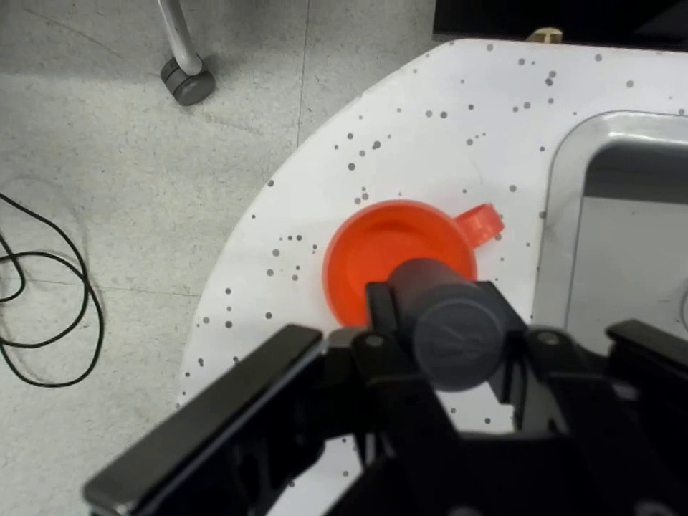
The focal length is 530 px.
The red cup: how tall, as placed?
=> It stands 3.8 cm high.
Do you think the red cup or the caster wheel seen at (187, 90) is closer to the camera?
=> That would be the red cup.
